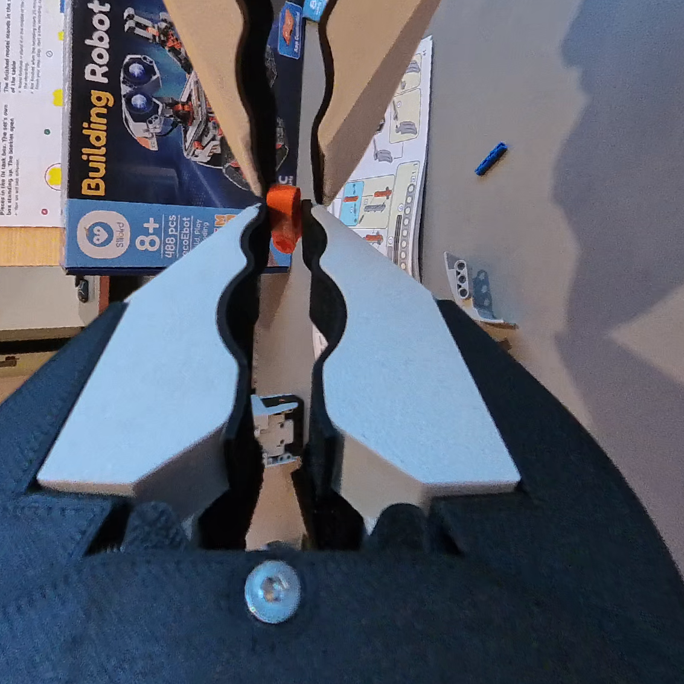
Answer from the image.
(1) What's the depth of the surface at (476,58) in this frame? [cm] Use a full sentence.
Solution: The z-distance from the camera to the surface at (476,58) is 29.3 centimetres.
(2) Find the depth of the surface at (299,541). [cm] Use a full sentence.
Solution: The camera is separated from the surface at (299,541) by 54.7 centimetres.
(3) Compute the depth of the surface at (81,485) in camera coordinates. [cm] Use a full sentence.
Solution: Seen from the camera, the surface at (81,485) lies at a depth of 6.5 centimetres.
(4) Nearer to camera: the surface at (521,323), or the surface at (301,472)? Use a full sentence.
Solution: Comparing how far the surface at (521,323) and the surface at (301,472) are from the camera, the nearer is the surface at (521,323).
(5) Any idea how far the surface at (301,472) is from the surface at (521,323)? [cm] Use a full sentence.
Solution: The direct distance between the surface at (301,472) and the surface at (521,323) works out to 29.8 centimetres.
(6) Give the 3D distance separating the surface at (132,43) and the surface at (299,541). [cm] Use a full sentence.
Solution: A straight line from the surface at (132,43) to the surface at (299,541) would be 50.8 centimetres long.
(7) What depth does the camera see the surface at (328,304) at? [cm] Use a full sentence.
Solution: The range from the camera to the surface at (328,304) is 10.2 centimetres.
